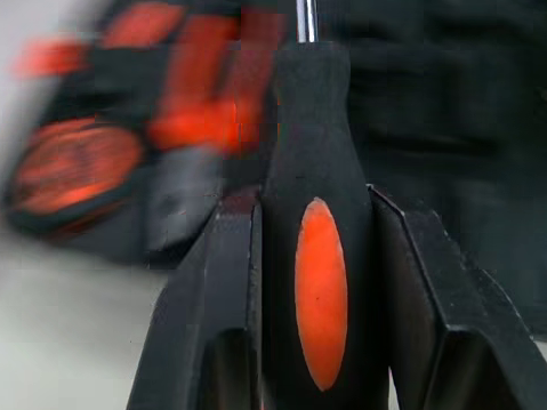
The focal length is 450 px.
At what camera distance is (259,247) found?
72mm

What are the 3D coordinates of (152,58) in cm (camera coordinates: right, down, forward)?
(-6.2, -7.5, 22.9)

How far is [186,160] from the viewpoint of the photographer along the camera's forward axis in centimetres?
20.1

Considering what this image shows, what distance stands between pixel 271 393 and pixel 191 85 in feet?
0.57

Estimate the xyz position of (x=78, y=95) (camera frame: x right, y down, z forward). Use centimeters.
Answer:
(-10.0, -5.6, 22.9)

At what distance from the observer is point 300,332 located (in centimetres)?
7.2

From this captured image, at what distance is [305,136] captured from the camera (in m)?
0.09

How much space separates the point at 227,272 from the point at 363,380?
2.9 cm

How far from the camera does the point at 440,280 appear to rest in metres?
0.06

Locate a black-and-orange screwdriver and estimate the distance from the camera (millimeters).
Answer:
(314,248), 75 millimeters

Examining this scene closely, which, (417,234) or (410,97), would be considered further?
(410,97)

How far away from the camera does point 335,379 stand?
0.234 feet

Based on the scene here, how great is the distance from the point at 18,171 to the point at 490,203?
0.21 meters

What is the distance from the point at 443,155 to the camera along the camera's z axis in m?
0.19

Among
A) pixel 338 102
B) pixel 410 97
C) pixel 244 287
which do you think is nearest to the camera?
pixel 244 287

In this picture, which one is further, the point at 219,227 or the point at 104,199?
the point at 104,199

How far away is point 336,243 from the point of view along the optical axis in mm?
76

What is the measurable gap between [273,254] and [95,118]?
0.577 feet
